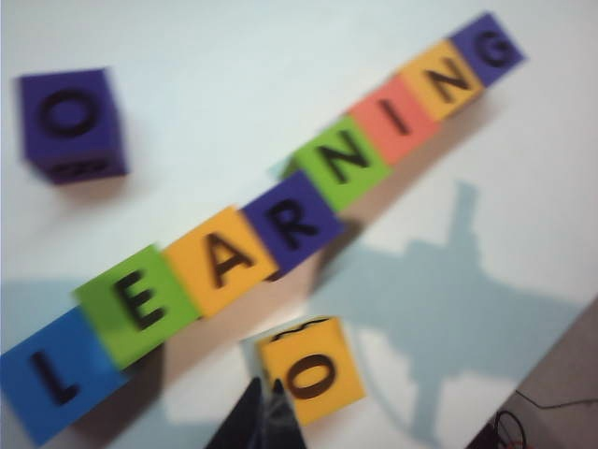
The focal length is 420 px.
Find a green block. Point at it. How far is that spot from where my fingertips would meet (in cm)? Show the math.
Where the fingertips would meet: pixel (265, 395), depth ~ 9.5 cm
Green block: pixel (135, 304), depth ~ 23.1 cm
Ahead = object depth - fingertip depth = 23.1 - 9.5 = 13.6 cm
Right of the fingertips ~ -8.3 cm
Down from the fingertips ~ 0.5 cm
Distance = sqrt(ahead**2 + right**2 + down**2) = sqrt(13.6**2 + (-8.3)**2 + 0.5**2) = 15.9 cm
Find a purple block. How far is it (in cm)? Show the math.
Location: (71, 131)
Edges: (66, 72), (78, 181)
Size in pixels = sqrt((78 - 66)**2 + (181 - 72)**2) = 110 px
Real size ~ 7.0 cm
Depth = focal length * real size / size in pixels = 420 * 7.0 / 110 = 26.7 cm
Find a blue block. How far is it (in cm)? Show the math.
Location: (57, 373)
Edges: (30, 336), (83, 414)
Size in pixels = sqrt((83 - 30)**2 + (414 - 336)**2) = 94 px
Real size ~ 4.9 cm
Depth = focal length * real size / size in pixels = 420 * 4.9 / 94 = 21.9 cm
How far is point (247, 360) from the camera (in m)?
0.29
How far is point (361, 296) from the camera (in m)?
0.32
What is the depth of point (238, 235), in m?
0.24
